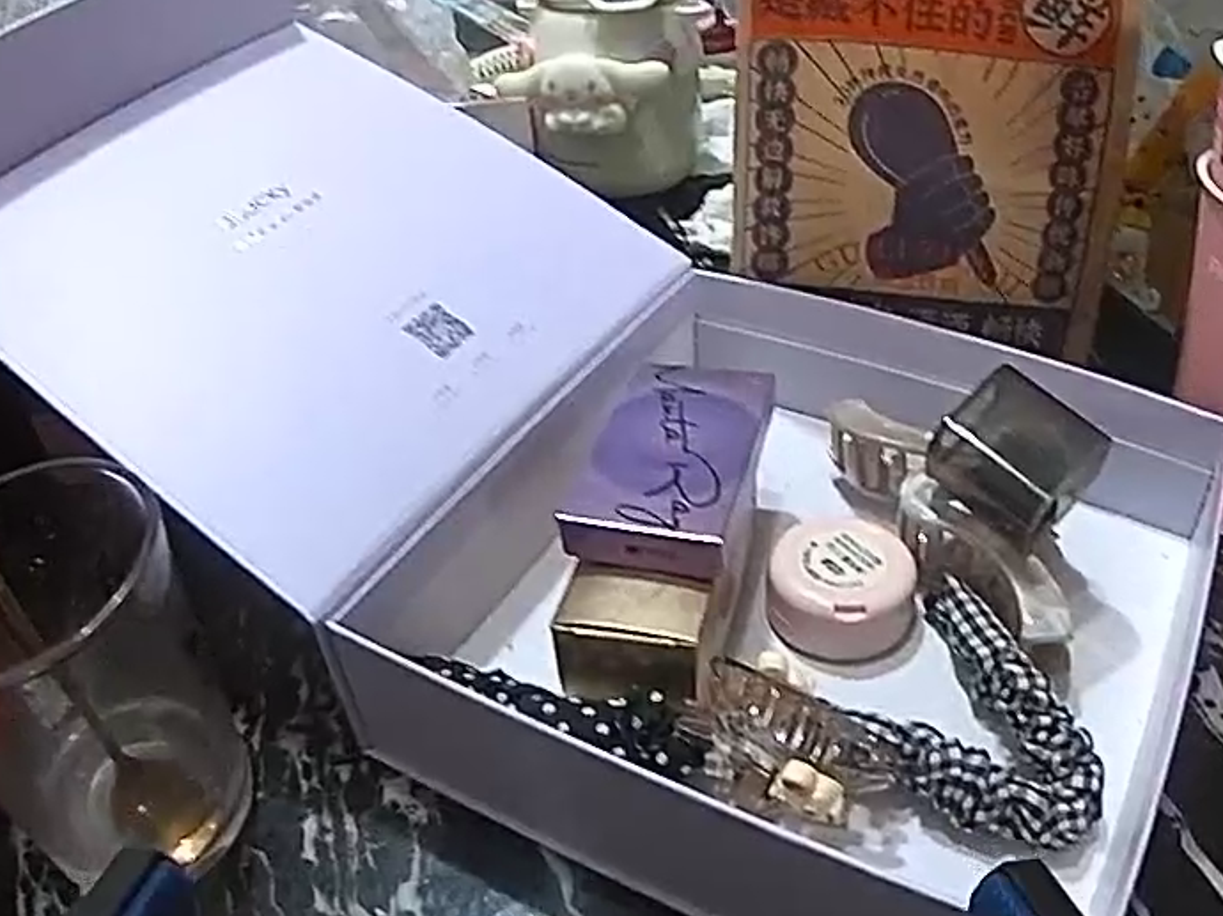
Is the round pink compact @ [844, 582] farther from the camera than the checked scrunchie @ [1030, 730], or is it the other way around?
the round pink compact
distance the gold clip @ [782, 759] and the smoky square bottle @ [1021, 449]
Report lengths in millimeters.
approximately 120 mm
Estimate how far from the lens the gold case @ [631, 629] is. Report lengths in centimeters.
approximately 30.7 cm
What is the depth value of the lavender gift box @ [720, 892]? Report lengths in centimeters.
approximately 26.9 cm
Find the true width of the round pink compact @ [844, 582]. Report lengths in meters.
approximately 0.048 m
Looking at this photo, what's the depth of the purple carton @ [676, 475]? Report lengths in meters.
approximately 0.328 m
